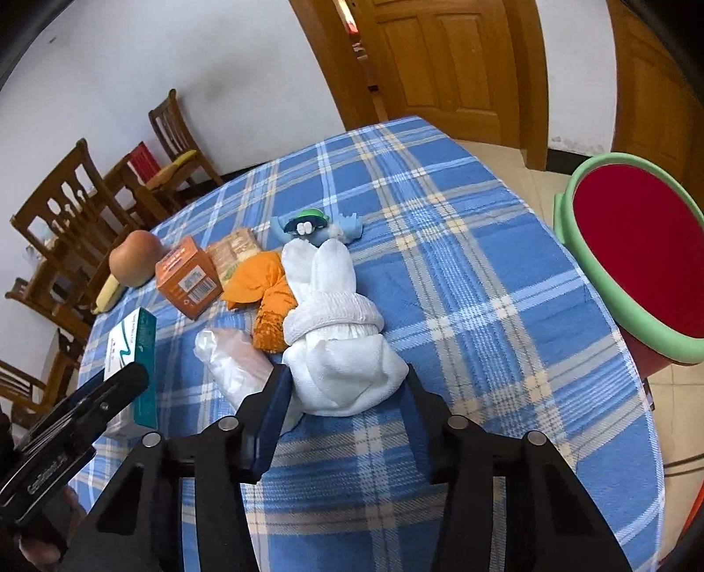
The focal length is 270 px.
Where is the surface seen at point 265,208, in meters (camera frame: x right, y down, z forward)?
(-0.084, -0.097, 0.267)

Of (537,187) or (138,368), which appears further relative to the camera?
(537,187)

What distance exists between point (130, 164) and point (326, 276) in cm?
252.1

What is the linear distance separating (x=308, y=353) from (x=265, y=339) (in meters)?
0.044

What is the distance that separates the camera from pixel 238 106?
1.173 m

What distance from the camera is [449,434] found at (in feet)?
0.230

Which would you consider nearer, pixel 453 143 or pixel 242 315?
pixel 242 315

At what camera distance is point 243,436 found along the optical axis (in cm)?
7.1

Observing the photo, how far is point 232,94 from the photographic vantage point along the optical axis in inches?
43.61

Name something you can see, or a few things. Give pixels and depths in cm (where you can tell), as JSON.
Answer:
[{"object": "orange cloth", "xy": [268, 289], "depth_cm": 15.4}, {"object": "clear plastic bag", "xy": [233, 360]}, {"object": "orange box", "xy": [187, 277], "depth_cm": 18.2}, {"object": "snack packet", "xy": [233, 251], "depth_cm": 20.2}, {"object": "blue toy", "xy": [316, 225], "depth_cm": 18.2}]

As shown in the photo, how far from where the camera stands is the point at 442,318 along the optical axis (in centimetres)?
13.7

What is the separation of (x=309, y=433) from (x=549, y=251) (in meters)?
0.177

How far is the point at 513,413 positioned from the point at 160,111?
214.2 centimetres

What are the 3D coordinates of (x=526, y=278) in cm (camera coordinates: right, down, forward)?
(10.5, -1.3, 13.2)

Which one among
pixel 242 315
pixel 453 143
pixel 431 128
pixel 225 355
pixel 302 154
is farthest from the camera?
pixel 302 154

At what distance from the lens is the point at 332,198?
9.30 inches

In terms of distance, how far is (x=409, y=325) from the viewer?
14.1 cm

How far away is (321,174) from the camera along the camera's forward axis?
27.1 cm
